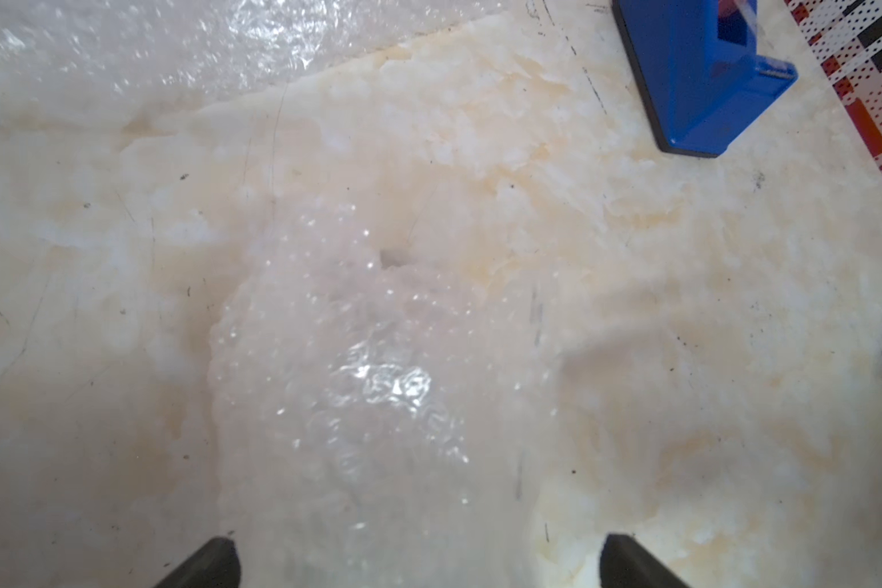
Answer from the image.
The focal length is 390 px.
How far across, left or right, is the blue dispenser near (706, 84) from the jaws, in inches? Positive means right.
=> 7.9
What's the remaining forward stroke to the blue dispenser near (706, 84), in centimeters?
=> 24.8
